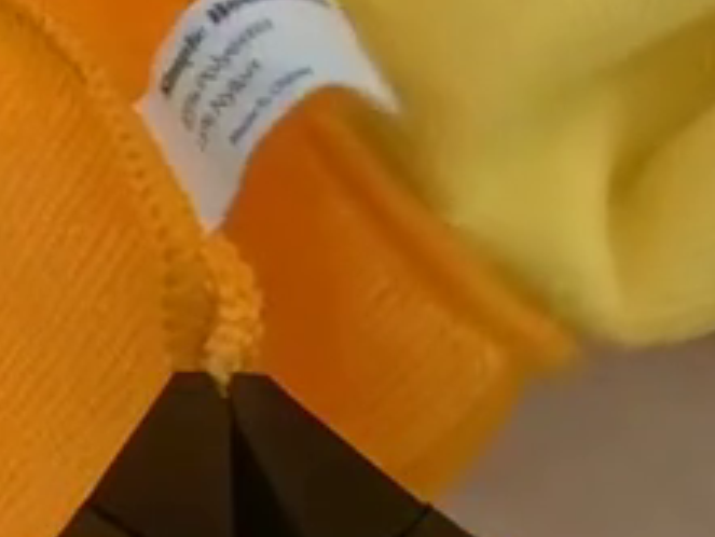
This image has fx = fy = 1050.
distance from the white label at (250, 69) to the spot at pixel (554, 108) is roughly 1.6 inches
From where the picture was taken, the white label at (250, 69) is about 5.0 inches away.
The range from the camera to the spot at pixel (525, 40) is 5.5 inches.
